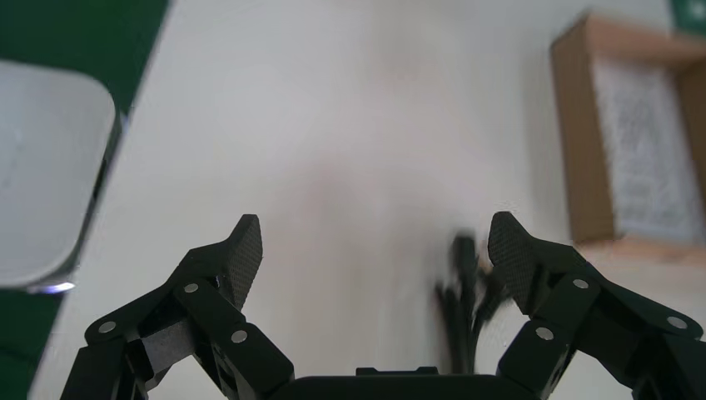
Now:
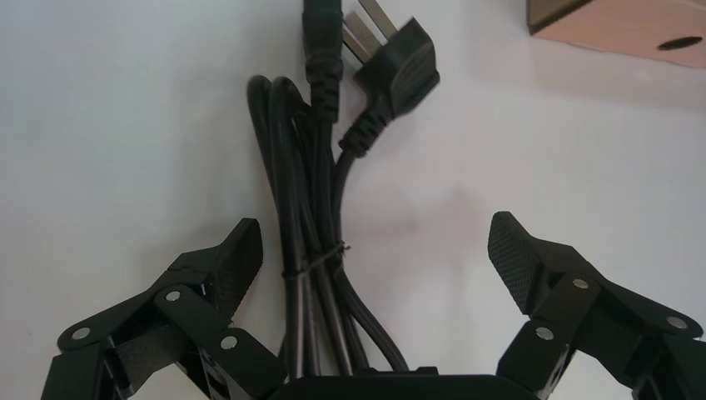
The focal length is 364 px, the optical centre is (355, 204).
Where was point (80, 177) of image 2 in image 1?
[330, 336]
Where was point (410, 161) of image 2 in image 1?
[493, 328]
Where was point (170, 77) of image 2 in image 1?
[370, 283]
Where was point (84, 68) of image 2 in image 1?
[335, 281]
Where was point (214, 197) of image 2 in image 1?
[389, 348]
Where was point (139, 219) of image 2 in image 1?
[354, 360]
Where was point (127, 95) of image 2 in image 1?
[352, 293]
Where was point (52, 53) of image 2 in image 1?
[323, 274]
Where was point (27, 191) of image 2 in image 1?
[308, 343]
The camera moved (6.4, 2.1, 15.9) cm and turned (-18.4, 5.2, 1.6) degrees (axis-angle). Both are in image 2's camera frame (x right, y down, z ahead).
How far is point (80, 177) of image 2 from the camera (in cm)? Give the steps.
In image 1: (330, 336)
Lens distortion: small
With the camera's turn undone = (330, 336) rotated by (18.4, -5.2, -1.6) degrees = (301, 215)
Parallax in x = 301 - 80 = 221 px
Pixels from centre = 301 - 355 = -54 px
Depth = (focal length · move right - pixels from centre · move ahead) / parallax = (364 · 6.4 - (-54) · 15.9) / 221 = (2329.6 - (-858.6)) / 221 = 3188.2 / 221 = 14.4 cm
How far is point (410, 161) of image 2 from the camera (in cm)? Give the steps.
In image 1: (493, 328)
Lens distortion: small
With the camera's turn undone = (493, 328) rotated by (18.4, -5.2, -1.6) degrees = (452, 202)
Parallax in x = 452 - 410 = 42 px
Pixels from centre = 452 - 355 = 97 px
Depth = (focal length · move right - pixels from centre · move ahead) / parallax = (364 · 6.4 - 97 · 15.9) / 42 = (2329.6 - 1542.3) / 42 = 787.3 / 42 = 18.7 cm
